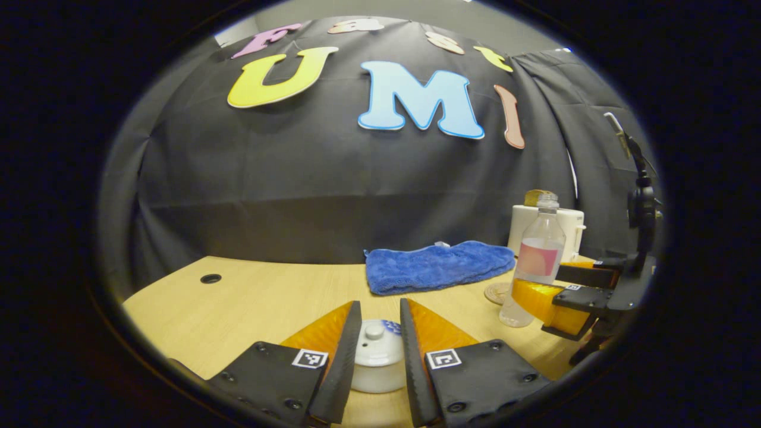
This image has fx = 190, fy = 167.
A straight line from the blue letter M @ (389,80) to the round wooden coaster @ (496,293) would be 26.2 inches long.
